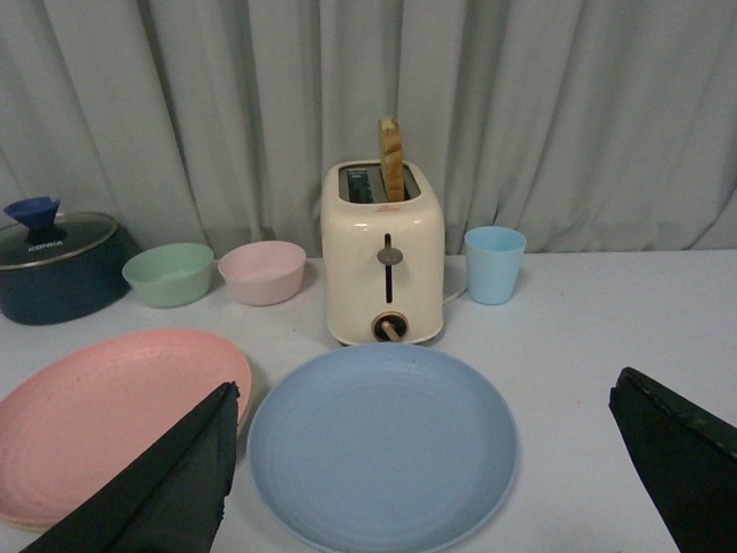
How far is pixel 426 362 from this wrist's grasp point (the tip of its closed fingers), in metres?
0.38

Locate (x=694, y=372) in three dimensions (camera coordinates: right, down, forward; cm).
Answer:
(34.5, 9.6, 48.1)

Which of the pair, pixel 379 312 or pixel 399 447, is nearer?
pixel 399 447

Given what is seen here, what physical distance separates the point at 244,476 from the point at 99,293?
14.46 inches

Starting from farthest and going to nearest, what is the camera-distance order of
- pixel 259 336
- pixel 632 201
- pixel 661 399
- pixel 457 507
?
pixel 632 201 > pixel 259 336 > pixel 457 507 > pixel 661 399

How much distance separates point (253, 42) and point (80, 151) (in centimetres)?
29.2

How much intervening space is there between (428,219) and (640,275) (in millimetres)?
388

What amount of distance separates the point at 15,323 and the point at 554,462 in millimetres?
661

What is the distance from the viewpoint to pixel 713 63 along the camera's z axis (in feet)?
1.81

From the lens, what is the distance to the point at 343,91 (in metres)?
0.58

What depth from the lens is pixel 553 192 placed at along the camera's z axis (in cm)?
65.2

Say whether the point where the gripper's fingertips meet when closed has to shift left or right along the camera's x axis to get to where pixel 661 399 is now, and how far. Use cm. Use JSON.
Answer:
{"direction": "right", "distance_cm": 4.7}

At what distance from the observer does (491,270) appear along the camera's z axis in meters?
0.57

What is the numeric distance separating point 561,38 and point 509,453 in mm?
460

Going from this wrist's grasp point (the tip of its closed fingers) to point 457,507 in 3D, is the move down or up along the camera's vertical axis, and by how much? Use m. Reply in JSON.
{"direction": "down", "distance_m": 0.150}

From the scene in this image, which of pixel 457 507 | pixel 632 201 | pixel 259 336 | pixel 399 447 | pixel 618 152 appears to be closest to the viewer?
pixel 457 507

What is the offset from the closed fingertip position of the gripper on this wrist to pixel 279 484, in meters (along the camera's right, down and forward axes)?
(-0.080, 0.141, 0.267)

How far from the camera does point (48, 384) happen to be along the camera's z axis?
17.95 inches

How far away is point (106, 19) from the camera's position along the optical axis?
1.698 ft

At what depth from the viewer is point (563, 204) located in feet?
2.18

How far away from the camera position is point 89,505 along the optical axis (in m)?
0.06

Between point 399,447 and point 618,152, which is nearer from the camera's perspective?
point 399,447

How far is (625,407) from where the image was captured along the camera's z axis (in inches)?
3.69

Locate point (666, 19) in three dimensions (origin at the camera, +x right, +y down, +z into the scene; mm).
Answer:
(342, -303, 524)

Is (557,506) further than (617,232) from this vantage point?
No

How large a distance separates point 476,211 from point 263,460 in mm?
449

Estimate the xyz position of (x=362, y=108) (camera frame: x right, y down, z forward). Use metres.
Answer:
(-0.009, -0.224, 0.592)
